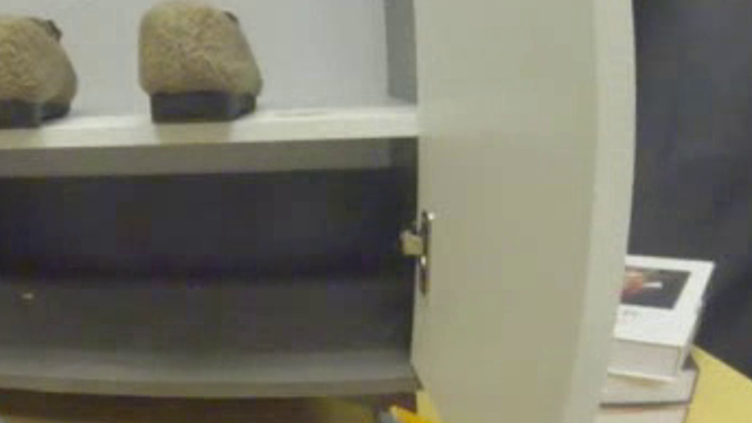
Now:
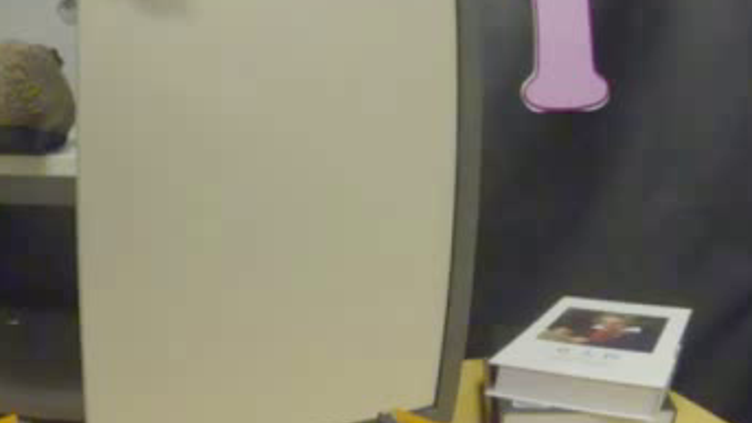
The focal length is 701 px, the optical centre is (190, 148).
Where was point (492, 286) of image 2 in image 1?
hidden
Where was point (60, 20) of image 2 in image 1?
out of view
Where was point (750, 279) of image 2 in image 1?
out of view
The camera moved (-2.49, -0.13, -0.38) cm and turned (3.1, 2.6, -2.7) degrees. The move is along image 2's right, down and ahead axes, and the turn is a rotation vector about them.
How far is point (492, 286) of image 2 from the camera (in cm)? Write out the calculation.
Match in image 1: hidden, so can't triangulate
Depth by eye ~ 95.8 cm
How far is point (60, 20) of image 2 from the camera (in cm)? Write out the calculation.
Match in image 1: out of view, so can't triangulate
Depth by eye ~ 74.4 cm
